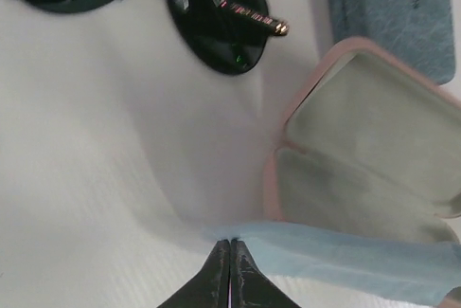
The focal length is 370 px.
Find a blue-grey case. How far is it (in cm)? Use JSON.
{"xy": [403, 12], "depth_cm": 20.6}
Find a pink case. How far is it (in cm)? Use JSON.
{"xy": [381, 155], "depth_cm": 23.8}
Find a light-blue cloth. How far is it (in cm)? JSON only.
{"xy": [390, 269], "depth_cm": 17.7}
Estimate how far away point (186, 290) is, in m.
0.093
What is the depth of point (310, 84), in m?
0.196
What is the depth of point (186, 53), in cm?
20.2
